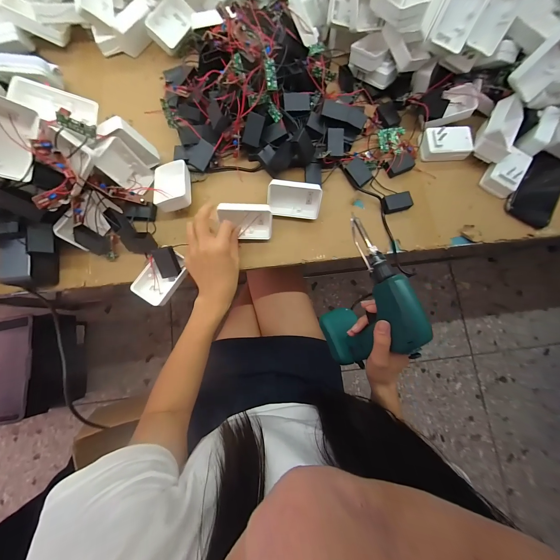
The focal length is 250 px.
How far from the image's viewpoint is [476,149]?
457 millimetres

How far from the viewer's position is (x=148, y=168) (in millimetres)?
443

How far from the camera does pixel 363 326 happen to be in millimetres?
355

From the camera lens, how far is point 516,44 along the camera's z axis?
432 millimetres

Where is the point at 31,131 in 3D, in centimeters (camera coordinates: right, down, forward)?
(-31.1, -18.6, 31.0)

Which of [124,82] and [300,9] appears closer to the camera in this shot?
[300,9]

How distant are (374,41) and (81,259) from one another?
2.211ft

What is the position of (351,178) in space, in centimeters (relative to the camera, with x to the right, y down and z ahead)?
(13.3, -19.0, 46.2)

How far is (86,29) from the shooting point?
47.9 centimetres

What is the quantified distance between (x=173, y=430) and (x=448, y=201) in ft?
2.129

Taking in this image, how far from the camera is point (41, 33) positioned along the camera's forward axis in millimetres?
453

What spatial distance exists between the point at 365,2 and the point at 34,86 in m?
0.534

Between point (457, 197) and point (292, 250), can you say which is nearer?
point (292, 250)

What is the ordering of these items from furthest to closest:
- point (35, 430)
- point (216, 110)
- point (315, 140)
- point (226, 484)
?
point (35, 430), point (315, 140), point (216, 110), point (226, 484)

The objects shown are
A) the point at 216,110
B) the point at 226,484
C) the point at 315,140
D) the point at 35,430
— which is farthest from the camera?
the point at 35,430

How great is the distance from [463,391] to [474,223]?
935mm

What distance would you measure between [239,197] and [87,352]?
1.087m

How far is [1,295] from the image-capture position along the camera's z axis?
0.409 metres

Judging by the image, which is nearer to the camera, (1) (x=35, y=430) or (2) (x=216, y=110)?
(2) (x=216, y=110)

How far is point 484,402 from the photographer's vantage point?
103.9cm

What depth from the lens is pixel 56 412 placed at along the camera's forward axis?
1.028 m

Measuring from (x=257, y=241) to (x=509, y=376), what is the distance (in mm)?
1278

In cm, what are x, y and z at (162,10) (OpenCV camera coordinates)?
(-21.9, -50.1, 46.0)
